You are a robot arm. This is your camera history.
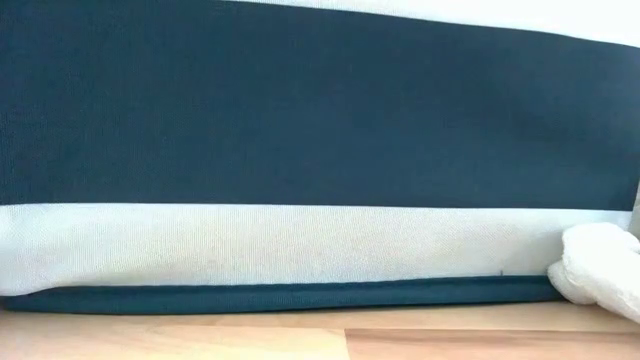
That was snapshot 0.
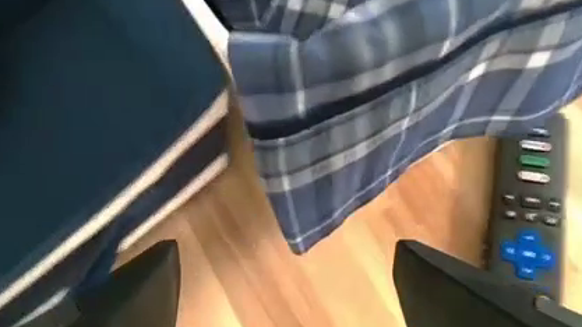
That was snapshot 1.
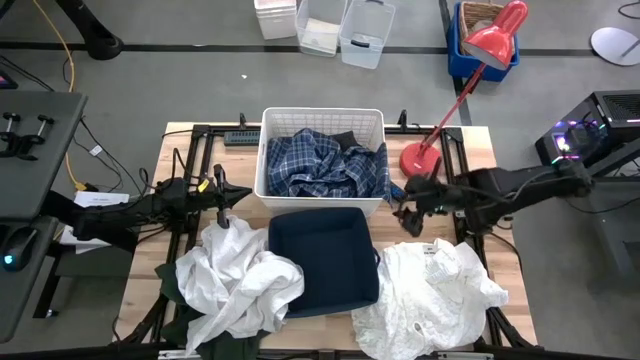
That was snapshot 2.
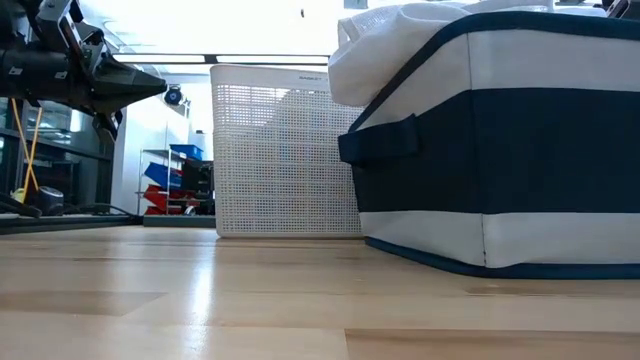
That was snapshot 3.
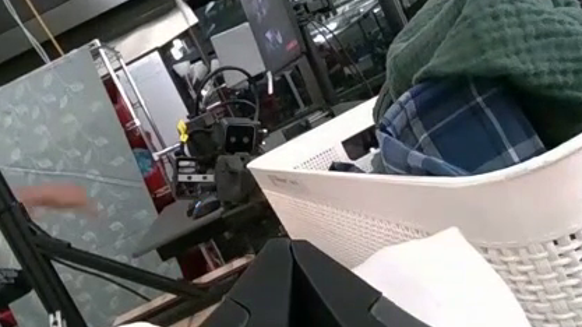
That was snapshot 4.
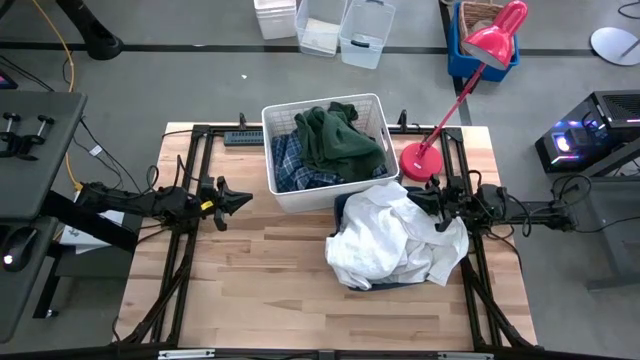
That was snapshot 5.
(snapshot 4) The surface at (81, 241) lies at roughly 252.5 centimetres from the camera.
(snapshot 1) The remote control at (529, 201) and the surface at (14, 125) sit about 37.5 centimetres from each other.
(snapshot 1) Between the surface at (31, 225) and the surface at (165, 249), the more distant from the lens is the surface at (31, 225).
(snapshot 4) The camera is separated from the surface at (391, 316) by 6.9 centimetres.
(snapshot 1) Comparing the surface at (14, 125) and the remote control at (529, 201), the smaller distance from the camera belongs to the remote control at (529, 201).
